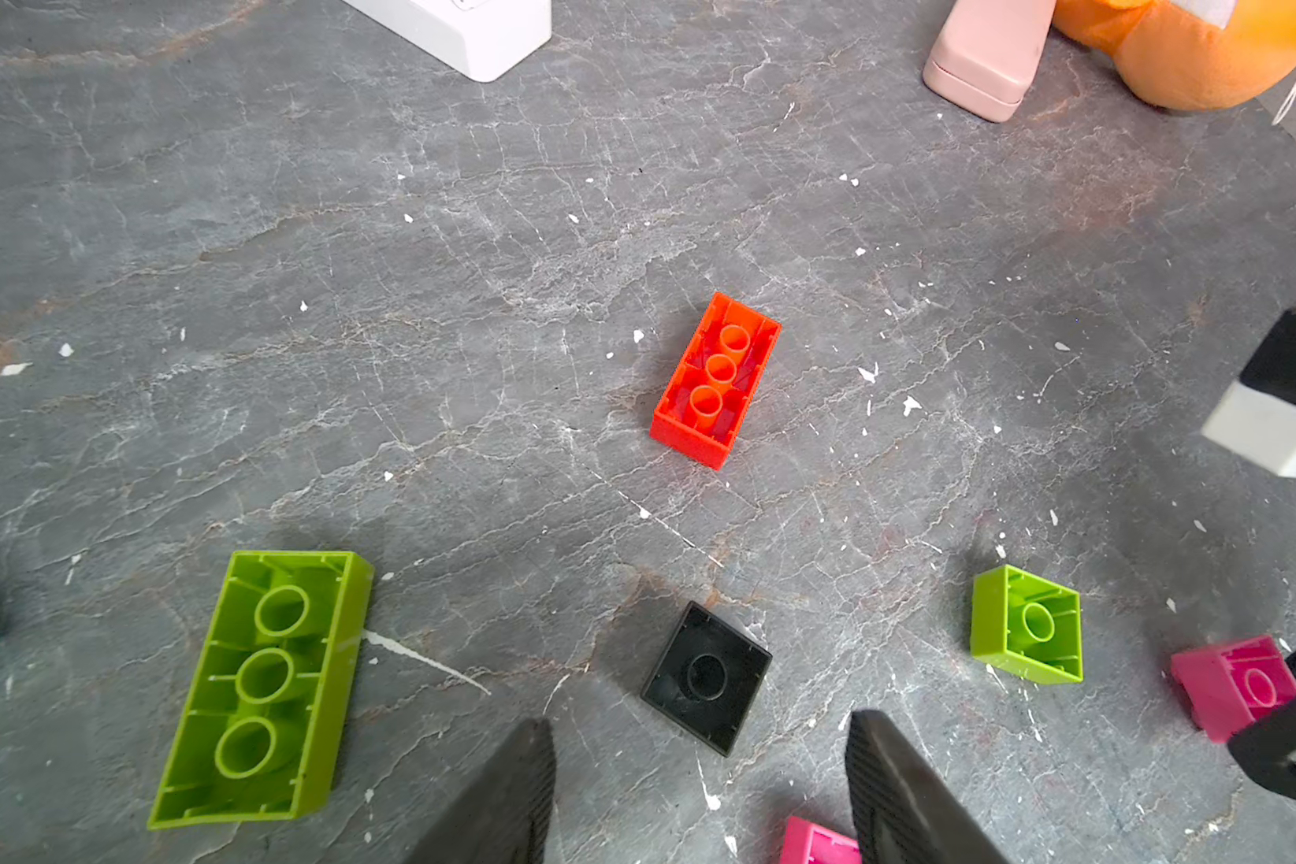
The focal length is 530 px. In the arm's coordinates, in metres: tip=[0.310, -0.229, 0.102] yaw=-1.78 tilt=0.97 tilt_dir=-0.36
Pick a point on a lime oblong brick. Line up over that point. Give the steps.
Lime oblong brick: pixel (263, 686)
Where the gripper would land: (645, 751)
Gap right in the image: about -0.111 m
Gap up in the image: about 0.015 m
Image right, in the arm's axes = (cos(yaw), sin(yaw)) = (cos(-1.78), sin(-1.78)) = (-0.208, -0.978)
Image up, in the arm's axes = (-sin(yaw), cos(yaw)) = (0.978, -0.208)
Move = gap right * image right + gap up * image up = -0.111 * (-0.208, -0.978) + 0.015 * (0.978, -0.208) = (0.038, 0.105) m
New position = tip + move = (0.310, -0.229) + (0.038, 0.105) = (0.348, -0.124) m
Distance to move = sqrt(0.038^2 + 0.105^2) = 0.112 m
Lined up already (within 0.02 m)? 0.112 >= 0.02, so no
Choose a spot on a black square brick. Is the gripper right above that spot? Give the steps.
Black square brick: pixel (706, 678)
Where the gripper would land: (645, 751)
Gap right in the image: about 0.015 m
Gap up in the image: about 0.019 m
Image right, in the arm's axes = (cos(yaw), sin(yaw)) = (cos(-1.78), sin(-1.78)) = (-0.208, -0.978)
Image up, in the arm's axes = (-sin(yaw), cos(yaw)) = (0.978, -0.208)
Move = gap right * image right + gap up * image up = 0.015 * (-0.208, -0.978) + 0.019 * (0.978, -0.208) = (0.015, -0.019) m
New position = tip + move = (0.310, -0.229) + (0.015, -0.019) = (0.325, -0.248) m
Distance to move = sqrt(0.015^2 + (-0.019)^2) = 0.024 m
Lined up (within 0.02 m)? 0.024 >= 0.02, so no
